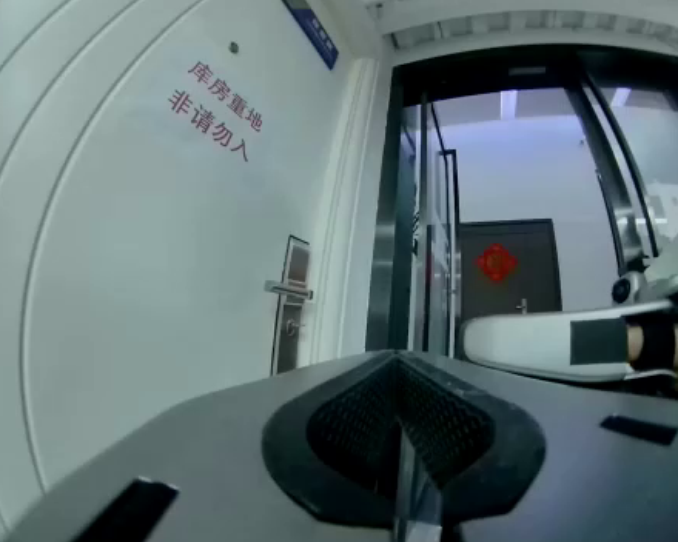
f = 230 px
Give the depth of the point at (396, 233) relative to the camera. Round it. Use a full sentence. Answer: The photo places the point at (396, 233) at a depth of 3 feet.
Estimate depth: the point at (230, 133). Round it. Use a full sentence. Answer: The point at (230, 133) appears at a camera distance of 1 foot.
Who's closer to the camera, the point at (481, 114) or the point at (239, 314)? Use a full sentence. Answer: Looking at the point at (481, 114) and the point at (239, 314), the camera sits closer to the point at (239, 314).
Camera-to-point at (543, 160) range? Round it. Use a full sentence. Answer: The photo places the point at (543, 160) at a depth of 8 feet.
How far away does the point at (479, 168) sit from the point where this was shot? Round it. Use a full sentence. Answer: Along the camera's viewing axis, the point at (479, 168) is 9 feet out.
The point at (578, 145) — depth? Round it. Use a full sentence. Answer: Relative to the camera, the point at (578, 145) sits at a depth of 7 feet.
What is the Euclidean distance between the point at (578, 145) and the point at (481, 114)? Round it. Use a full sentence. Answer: The real-world distance between the point at (578, 145) and the point at (481, 114) is approximately 5 feet.
